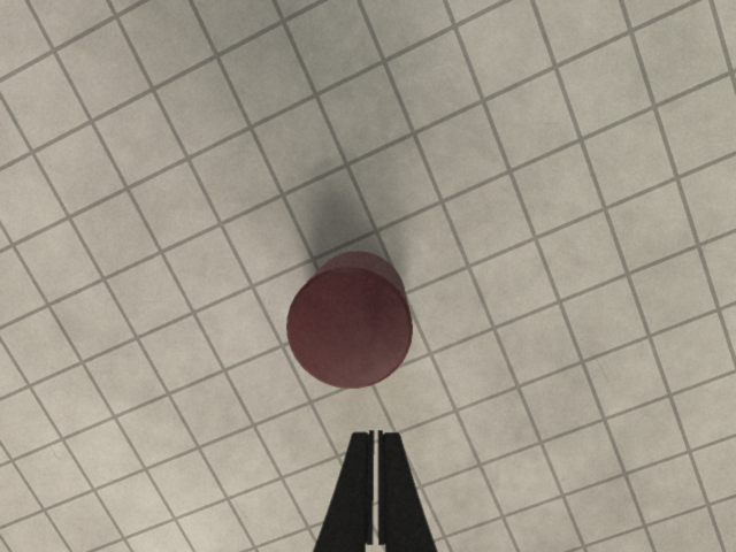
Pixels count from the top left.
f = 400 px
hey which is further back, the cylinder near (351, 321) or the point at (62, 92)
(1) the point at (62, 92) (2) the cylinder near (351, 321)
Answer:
1
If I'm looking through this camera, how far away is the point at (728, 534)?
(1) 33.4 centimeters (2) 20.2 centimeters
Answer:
2
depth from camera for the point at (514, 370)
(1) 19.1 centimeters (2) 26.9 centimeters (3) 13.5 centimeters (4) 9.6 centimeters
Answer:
1
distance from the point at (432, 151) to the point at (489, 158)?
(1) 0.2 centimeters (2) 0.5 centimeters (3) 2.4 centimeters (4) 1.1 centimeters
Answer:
3
